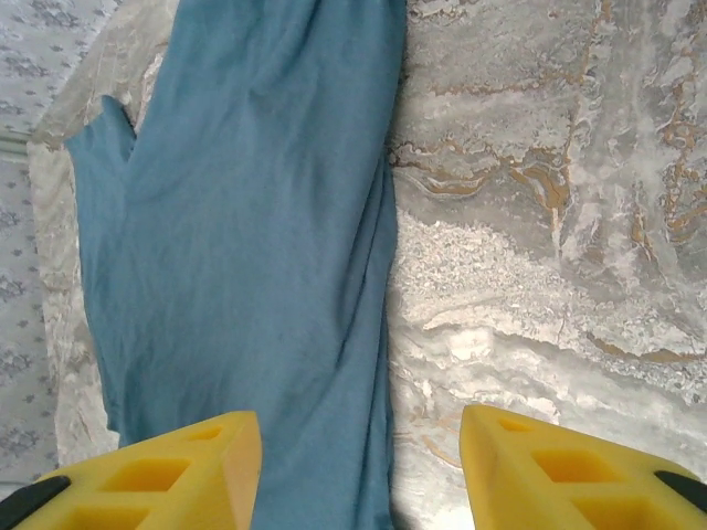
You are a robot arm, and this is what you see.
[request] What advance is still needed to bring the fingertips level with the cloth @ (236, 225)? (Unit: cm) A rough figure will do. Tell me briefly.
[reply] Approximately 22cm.
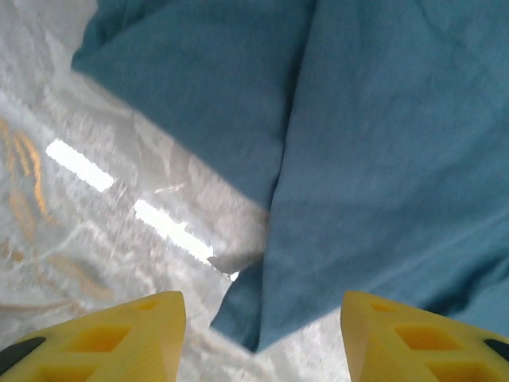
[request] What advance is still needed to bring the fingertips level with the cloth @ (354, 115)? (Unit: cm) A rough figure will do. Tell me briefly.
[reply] Approximately 7cm.
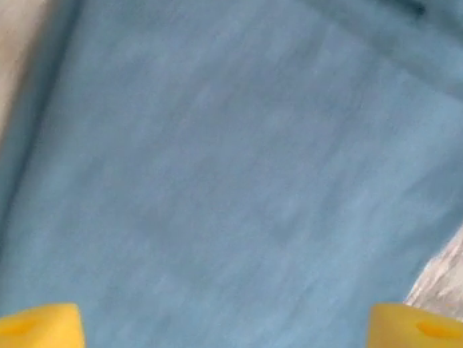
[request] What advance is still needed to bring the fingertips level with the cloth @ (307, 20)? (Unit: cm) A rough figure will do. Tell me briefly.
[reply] Approximately 9cm.
